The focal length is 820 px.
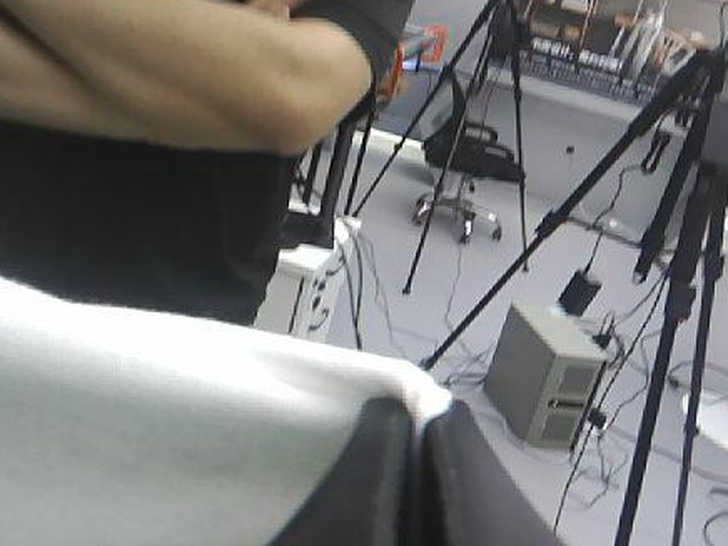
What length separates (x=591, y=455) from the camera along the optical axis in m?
2.319

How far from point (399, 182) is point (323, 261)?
8.740 feet

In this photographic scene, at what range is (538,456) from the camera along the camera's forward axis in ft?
7.390

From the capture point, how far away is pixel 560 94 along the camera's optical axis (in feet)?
14.957

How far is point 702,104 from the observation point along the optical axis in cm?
129.1

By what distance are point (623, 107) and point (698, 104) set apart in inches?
134.29

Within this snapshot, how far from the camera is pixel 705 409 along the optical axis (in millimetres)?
2819

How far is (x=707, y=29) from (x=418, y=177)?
1797mm

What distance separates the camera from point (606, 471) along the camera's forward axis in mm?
2265

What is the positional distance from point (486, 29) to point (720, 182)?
241.7cm

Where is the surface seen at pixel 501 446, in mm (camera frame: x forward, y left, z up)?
(2250, -375, -472)

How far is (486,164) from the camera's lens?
3993 millimetres

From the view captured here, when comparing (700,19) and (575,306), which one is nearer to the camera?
(575,306)

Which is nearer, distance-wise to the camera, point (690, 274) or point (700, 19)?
point (690, 274)

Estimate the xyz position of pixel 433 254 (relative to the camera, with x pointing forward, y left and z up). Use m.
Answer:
(3.479, -0.294, 0.078)

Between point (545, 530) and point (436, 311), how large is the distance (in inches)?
113.37

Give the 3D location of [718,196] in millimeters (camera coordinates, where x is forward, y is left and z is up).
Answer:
(1354, -593, 128)

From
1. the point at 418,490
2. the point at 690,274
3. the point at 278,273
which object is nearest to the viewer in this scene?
the point at 418,490

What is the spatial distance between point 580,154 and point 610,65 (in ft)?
1.674

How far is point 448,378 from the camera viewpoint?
8.294ft

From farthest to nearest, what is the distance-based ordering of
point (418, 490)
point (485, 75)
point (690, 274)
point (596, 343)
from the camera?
point (485, 75)
point (596, 343)
point (690, 274)
point (418, 490)

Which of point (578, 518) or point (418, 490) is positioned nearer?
point (418, 490)

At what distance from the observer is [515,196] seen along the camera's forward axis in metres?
4.168
